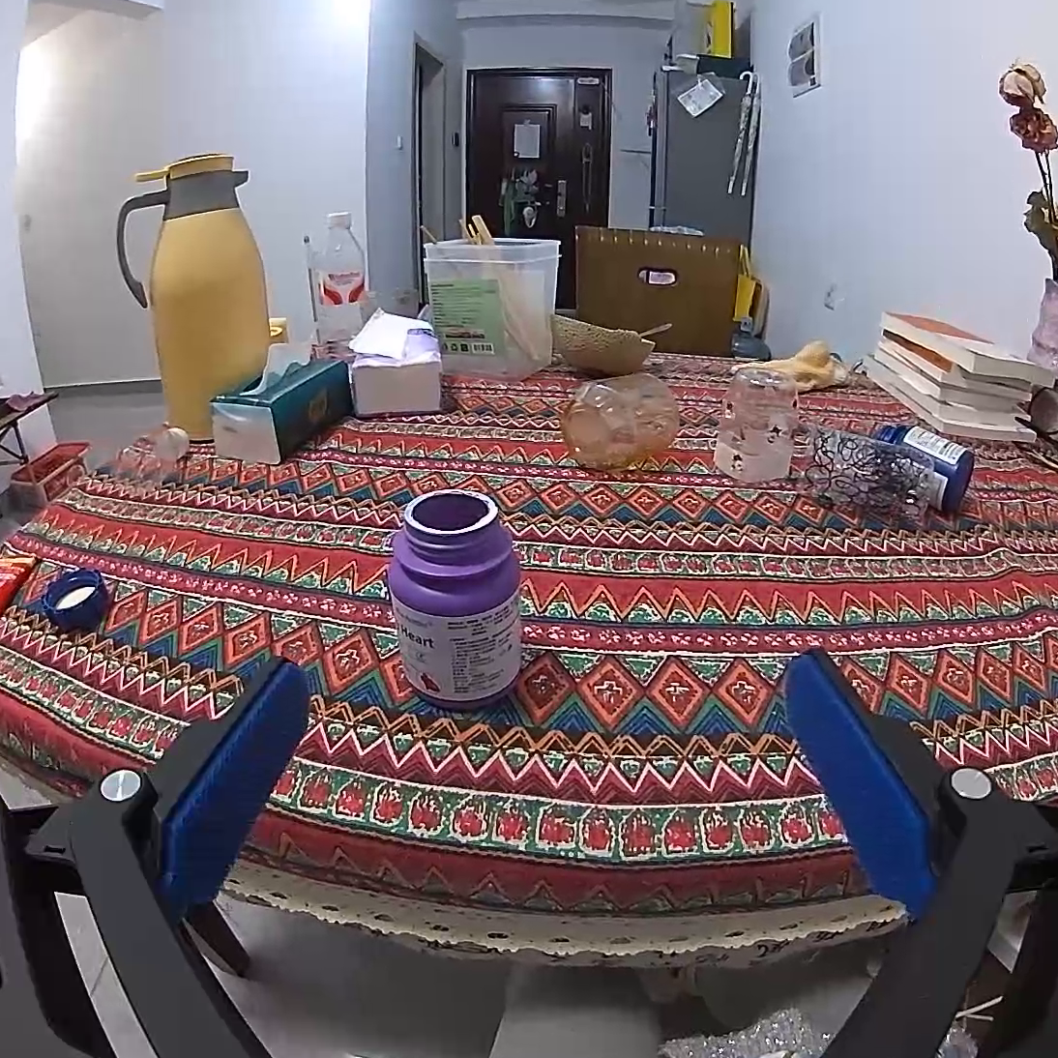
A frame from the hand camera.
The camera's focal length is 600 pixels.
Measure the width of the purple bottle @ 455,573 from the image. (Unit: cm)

5.7 centimetres

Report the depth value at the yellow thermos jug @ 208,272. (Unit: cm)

50.9 centimetres

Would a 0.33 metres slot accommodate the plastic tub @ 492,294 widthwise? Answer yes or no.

Yes

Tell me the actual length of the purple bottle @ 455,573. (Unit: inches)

4.1 inches

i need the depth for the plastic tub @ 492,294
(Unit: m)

0.705 metres

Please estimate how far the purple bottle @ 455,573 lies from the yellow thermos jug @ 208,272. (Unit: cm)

47.8 centimetres

